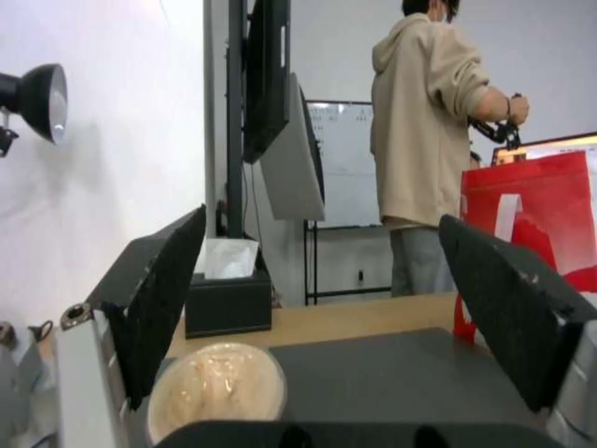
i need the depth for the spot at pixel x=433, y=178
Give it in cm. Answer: 119.5
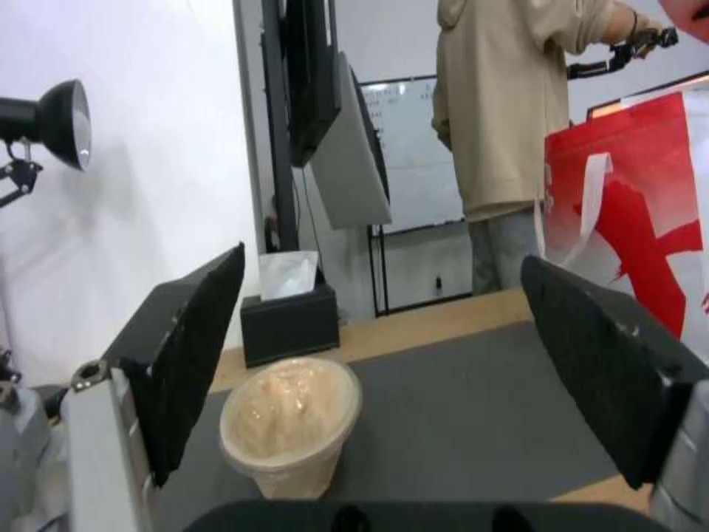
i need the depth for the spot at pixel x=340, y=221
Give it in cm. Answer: 223.8
